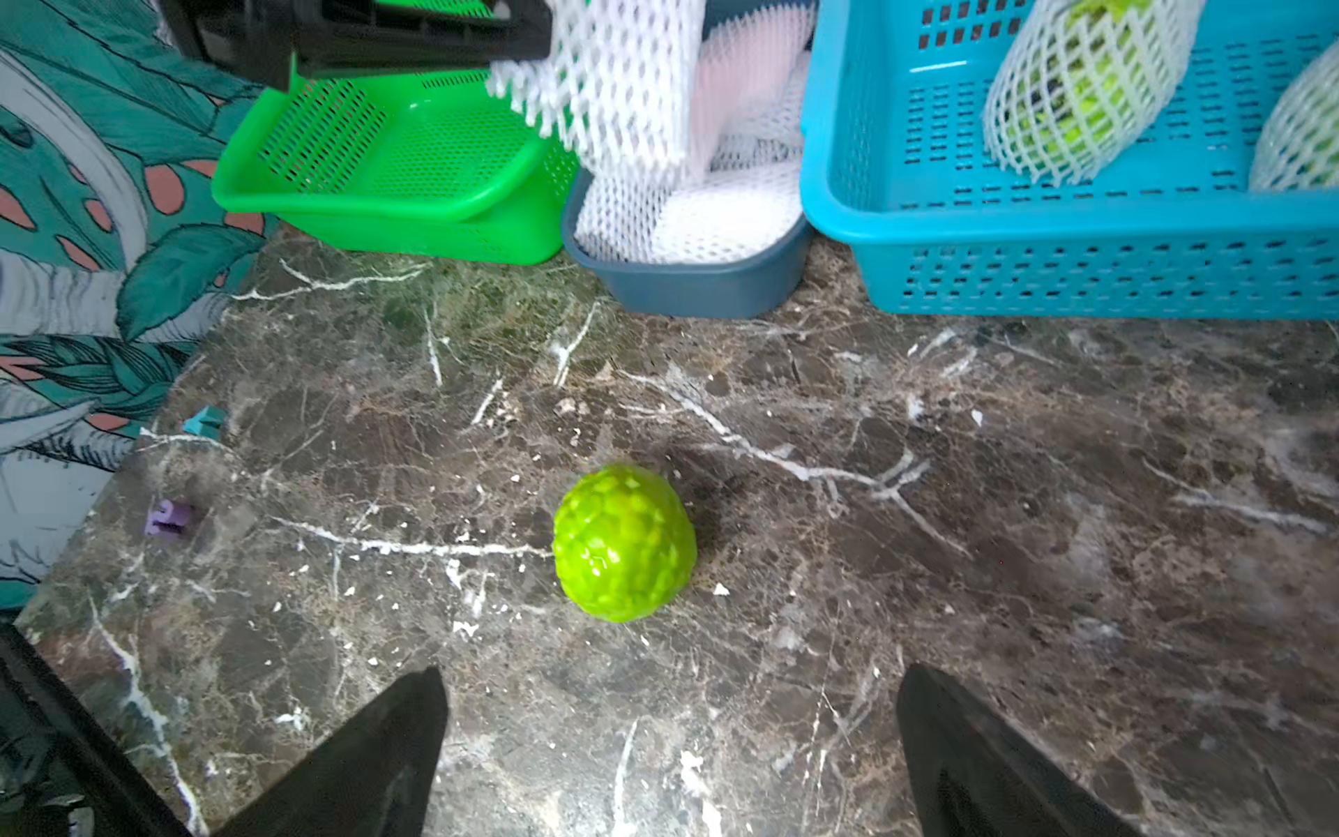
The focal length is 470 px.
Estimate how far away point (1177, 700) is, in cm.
19.2
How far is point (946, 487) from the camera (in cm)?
24.6
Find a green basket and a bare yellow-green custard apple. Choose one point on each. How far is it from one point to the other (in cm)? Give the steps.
Green basket: at (392, 164), depth ≈ 52.1 cm
Bare yellow-green custard apple: at (625, 542), depth ≈ 21.5 cm
Difference in the image plane ≈ 42.9 cm
Depth difference = 52.1 - 21.5 = 30.6 cm
Straight-line distance = √(difference in the image plane² + depth difference²) = √(42.9² + 30.6²) = 52.7 cm
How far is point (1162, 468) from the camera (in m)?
0.22
